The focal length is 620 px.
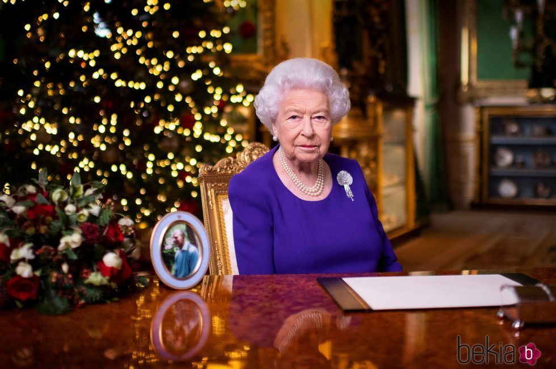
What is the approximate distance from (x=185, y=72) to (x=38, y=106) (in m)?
0.95

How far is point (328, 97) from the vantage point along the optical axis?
2.14 meters

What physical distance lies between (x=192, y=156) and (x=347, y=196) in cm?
205

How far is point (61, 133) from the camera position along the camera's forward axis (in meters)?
3.89

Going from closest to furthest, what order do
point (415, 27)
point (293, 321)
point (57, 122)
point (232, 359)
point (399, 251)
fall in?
1. point (232, 359)
2. point (293, 321)
3. point (57, 122)
4. point (399, 251)
5. point (415, 27)

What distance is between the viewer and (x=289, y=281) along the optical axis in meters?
1.60

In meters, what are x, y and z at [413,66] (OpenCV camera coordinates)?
(1.92, -1.68, 8.84)

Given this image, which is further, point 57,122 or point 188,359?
point 57,122

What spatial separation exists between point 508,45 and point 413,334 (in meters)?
8.80

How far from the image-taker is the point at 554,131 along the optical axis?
29.2ft

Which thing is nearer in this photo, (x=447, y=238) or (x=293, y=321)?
(x=293, y=321)

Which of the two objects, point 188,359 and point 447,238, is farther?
point 447,238

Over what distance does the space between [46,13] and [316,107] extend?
95.8 inches

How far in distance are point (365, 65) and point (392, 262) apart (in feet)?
15.0

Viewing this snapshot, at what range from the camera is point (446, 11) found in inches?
370

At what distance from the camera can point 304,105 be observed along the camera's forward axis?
2090 mm

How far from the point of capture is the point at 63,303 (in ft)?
4.36

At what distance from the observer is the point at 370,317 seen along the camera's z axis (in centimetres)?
128

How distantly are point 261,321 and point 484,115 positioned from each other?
28.0 feet

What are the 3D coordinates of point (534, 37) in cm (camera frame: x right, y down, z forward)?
(363, -208, 882)

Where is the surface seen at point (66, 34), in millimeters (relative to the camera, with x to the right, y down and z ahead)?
(-1292, -918, 3818)

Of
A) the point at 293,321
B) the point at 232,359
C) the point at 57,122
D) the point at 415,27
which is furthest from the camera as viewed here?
the point at 415,27

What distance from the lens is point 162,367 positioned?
1049 mm
